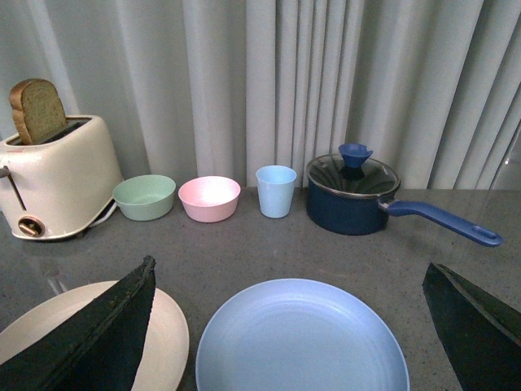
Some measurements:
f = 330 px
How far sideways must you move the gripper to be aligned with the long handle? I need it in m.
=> right 0.252
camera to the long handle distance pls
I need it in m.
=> 0.458
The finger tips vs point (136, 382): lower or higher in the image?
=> higher
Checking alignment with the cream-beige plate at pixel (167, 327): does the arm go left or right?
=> left
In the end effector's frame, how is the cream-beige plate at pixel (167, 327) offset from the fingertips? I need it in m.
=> left 0.119, then down 0.252, then forward 0.179
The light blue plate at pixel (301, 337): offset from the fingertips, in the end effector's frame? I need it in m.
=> right 0.041, then down 0.268, then forward 0.177
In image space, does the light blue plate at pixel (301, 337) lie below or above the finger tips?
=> below
